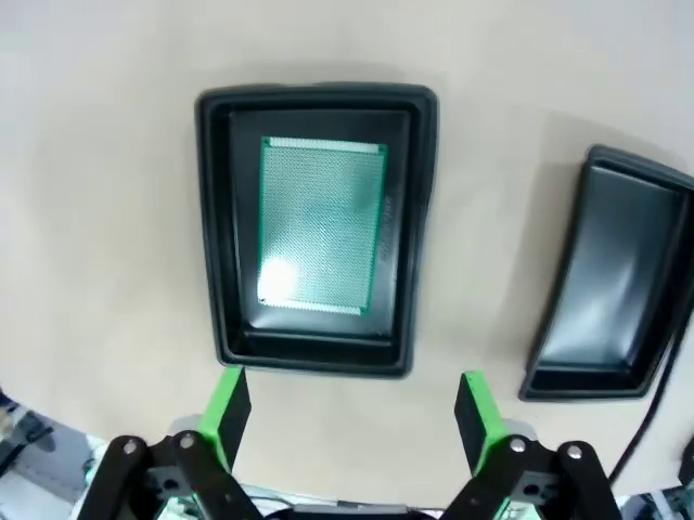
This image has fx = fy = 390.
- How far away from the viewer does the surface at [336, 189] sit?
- approximately 24.6 cm
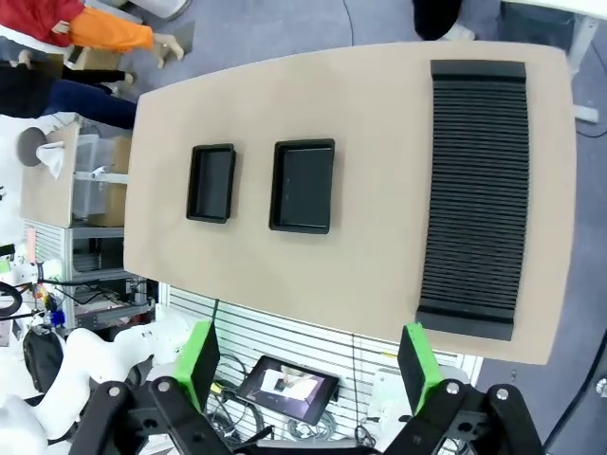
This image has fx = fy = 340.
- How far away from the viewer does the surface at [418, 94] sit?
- approximately 58.7 cm
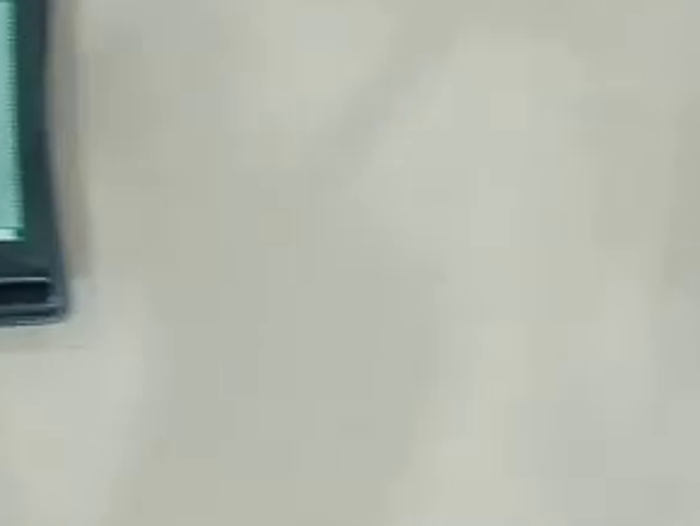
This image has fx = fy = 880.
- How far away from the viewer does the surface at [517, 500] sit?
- approximately 46.2 cm
